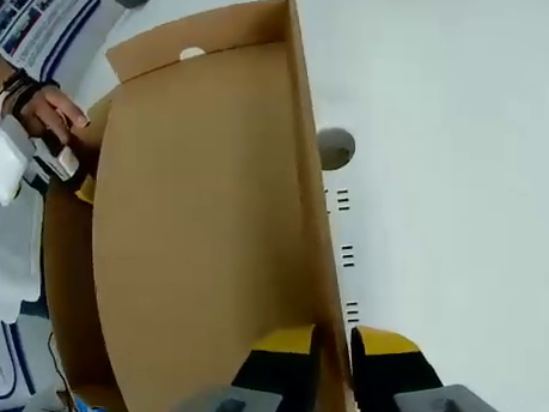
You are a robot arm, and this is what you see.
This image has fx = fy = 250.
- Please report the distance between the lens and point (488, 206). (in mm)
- 148 mm
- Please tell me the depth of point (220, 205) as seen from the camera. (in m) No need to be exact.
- 0.15 m
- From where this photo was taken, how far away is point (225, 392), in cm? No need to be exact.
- 6 cm
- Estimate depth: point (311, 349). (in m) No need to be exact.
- 0.08 m
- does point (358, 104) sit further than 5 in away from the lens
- Yes
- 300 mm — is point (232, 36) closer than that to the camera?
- Yes
